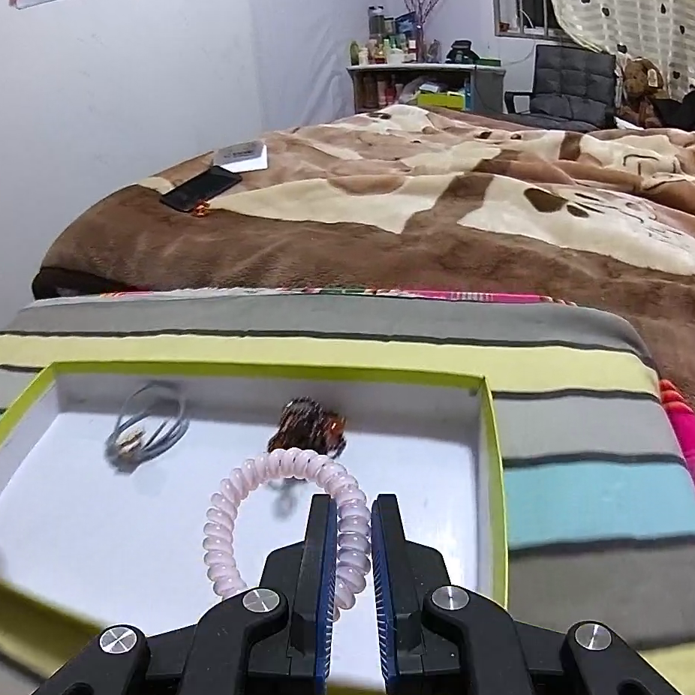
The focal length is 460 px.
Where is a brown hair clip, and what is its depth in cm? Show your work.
Location: (306, 425)
Edge pixels: (277, 424), (345, 430)
Size in the image = sqrt((345 - 277)**2 + (430 - 424)**2) = 68 px
Physical size ~ 3.5 cm
Distance from the camera = focal length * physical size / size in the image = 460 * 3.5 / 68 = 23.7 cm
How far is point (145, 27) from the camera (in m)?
1.147
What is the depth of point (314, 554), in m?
0.095
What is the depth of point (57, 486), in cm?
22.5
